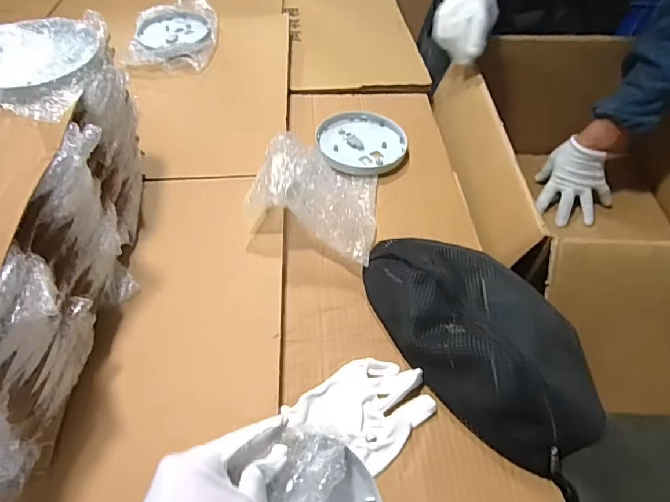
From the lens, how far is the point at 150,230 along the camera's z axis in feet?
1.782

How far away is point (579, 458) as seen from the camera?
1048 mm

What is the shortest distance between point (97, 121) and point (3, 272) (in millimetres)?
209

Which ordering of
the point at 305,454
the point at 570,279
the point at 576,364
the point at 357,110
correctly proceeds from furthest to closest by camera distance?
the point at 357,110 > the point at 570,279 > the point at 576,364 > the point at 305,454

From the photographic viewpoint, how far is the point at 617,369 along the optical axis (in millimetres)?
566

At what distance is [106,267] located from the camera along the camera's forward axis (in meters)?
0.433

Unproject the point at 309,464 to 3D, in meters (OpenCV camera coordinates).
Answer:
(-0.022, 0.171, 0.351)

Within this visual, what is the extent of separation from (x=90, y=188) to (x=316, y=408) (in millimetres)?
305

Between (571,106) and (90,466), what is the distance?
0.899 meters

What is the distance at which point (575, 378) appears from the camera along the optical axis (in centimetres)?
43.4

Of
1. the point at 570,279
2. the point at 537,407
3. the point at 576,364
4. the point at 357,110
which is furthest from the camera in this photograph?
the point at 357,110

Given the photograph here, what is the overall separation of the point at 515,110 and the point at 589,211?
0.763 feet

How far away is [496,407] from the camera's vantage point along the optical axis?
0.427 metres

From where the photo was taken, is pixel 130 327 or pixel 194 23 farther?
pixel 194 23

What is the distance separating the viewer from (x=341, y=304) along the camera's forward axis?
524 mm

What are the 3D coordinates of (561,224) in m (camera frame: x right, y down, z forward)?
(0.419, -0.048, 0.890)

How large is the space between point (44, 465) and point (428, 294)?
396 mm

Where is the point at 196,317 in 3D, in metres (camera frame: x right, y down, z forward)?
(-0.154, 0.074, 0.478)

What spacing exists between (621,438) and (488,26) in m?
0.973

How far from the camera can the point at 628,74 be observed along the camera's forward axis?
0.795 m

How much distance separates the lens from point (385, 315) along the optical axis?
0.505 meters

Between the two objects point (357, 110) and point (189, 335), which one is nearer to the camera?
point (189, 335)

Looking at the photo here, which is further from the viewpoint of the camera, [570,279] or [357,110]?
[357,110]
